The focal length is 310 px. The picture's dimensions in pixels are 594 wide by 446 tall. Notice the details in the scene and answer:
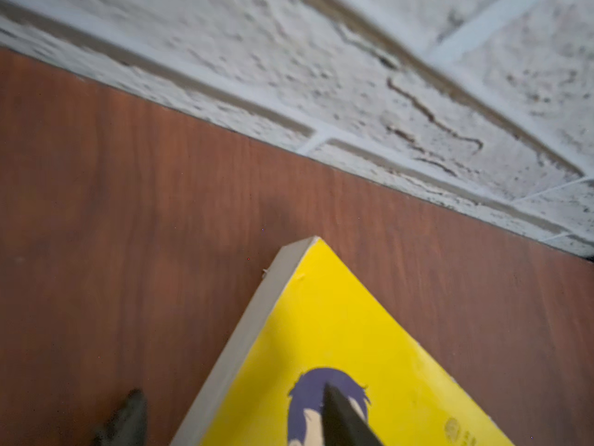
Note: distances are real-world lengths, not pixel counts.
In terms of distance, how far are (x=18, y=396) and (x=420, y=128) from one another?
0.185 meters

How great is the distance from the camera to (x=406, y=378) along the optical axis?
0.143 m

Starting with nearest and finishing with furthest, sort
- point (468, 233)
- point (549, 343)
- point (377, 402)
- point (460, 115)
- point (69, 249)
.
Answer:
1. point (69, 249)
2. point (377, 402)
3. point (460, 115)
4. point (468, 233)
5. point (549, 343)

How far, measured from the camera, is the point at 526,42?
125 mm

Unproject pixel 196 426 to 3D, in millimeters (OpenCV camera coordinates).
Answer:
(-31, 58, 92)

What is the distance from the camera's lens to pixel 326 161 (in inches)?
7.09

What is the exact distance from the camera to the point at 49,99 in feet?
0.316

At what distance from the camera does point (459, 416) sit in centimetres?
15.9

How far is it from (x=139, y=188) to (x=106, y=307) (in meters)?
0.042

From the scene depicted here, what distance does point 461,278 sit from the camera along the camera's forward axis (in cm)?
24.5

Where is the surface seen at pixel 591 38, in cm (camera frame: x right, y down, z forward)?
(9.8, -5.9, 12.7)

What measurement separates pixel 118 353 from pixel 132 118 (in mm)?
82

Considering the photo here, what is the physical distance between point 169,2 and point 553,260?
405 millimetres

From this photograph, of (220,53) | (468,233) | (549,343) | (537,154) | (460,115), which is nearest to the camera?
(220,53)

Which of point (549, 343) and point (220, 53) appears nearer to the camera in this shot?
point (220, 53)

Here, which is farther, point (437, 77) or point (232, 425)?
point (437, 77)

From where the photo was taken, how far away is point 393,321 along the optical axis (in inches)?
5.75

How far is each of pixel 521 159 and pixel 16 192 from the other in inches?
9.60

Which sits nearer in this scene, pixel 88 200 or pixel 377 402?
pixel 88 200

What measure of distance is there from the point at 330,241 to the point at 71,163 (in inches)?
4.88

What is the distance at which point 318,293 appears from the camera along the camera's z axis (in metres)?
0.122

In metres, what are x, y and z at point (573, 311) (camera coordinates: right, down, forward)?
(0.260, 0.080, 0.359)

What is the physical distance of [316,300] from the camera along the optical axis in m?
0.120
